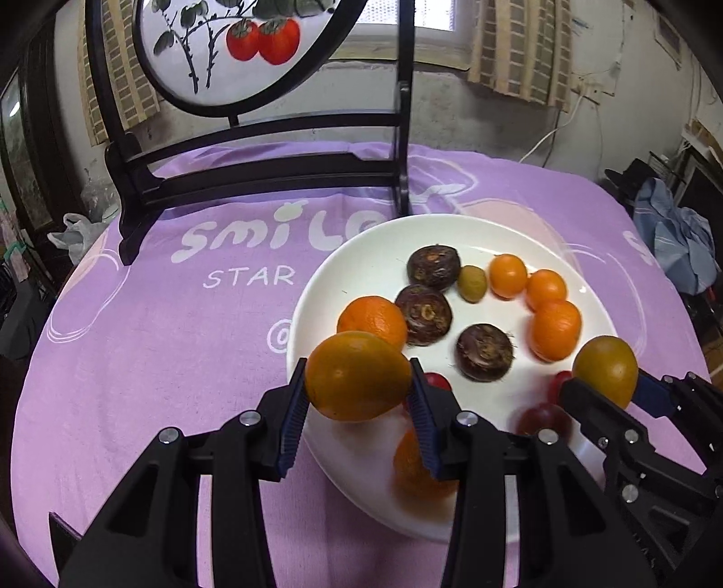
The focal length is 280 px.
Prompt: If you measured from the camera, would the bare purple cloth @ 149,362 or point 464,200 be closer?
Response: the bare purple cloth @ 149,362

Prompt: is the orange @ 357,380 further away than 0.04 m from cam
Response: yes

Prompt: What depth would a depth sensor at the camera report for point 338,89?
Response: approximately 0.678 m

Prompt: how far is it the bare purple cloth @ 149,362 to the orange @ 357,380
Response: approximately 0.196 m

